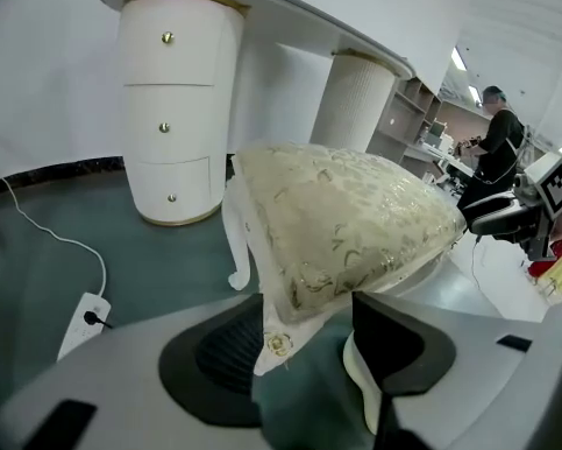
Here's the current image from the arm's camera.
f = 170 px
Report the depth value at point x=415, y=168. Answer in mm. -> 1239 millimetres.
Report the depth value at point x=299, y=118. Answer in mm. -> 958 millimetres.
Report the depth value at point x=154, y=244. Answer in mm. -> 548 millimetres.
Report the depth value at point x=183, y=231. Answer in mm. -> 609 millimetres.
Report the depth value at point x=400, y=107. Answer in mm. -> 1022 millimetres.
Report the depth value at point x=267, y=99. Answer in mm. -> 822 millimetres.
